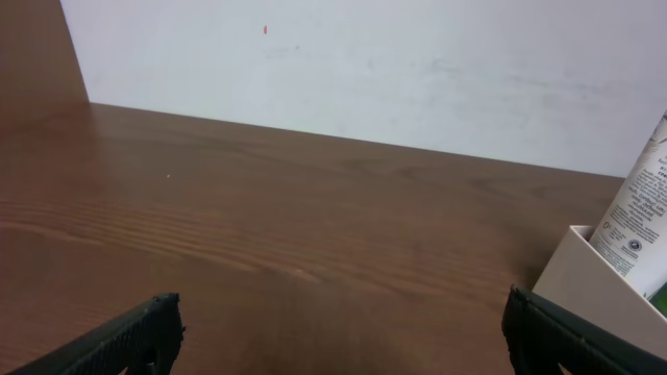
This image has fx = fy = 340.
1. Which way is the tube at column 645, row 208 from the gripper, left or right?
Right
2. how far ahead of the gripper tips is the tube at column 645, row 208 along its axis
12.8 cm
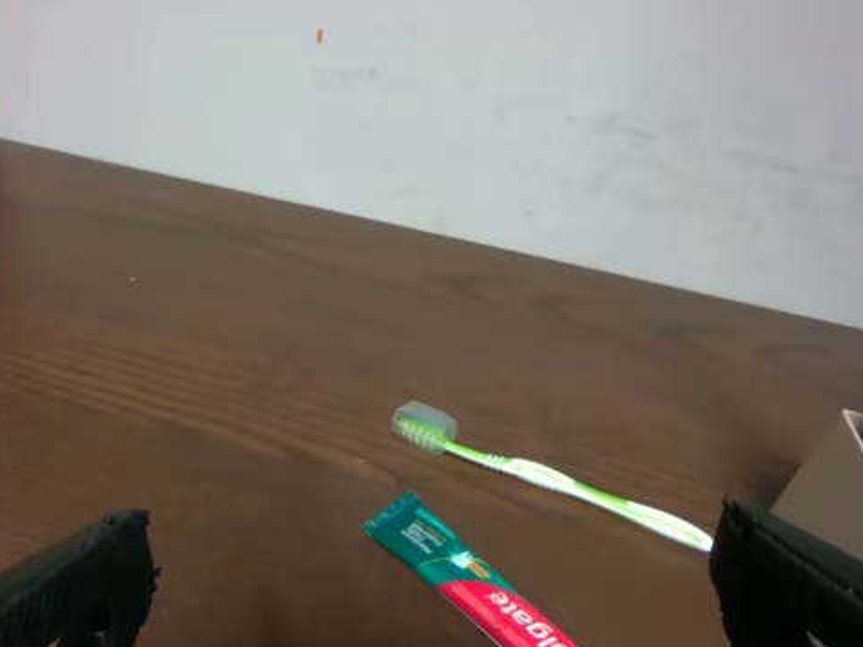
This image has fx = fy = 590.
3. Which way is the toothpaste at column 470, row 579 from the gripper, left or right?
Right
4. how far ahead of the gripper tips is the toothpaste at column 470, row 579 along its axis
11.7 cm
